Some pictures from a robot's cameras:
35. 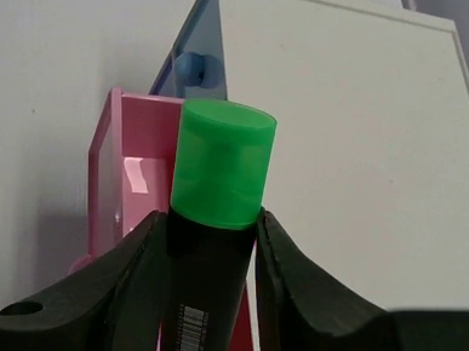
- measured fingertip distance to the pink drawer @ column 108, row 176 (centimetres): 7.3
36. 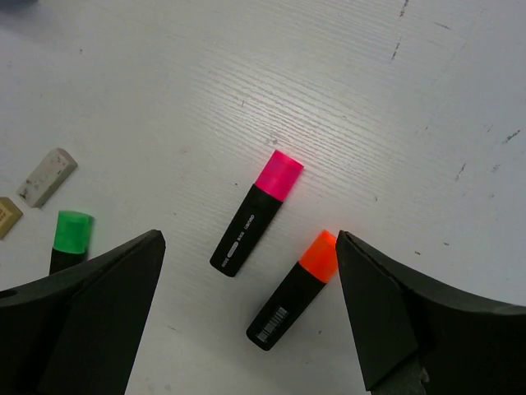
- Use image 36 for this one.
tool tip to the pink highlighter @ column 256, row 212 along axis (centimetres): 6.8
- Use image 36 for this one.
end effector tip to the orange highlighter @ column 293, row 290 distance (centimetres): 11.1
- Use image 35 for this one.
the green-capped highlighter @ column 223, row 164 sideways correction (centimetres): 0.4 to the right
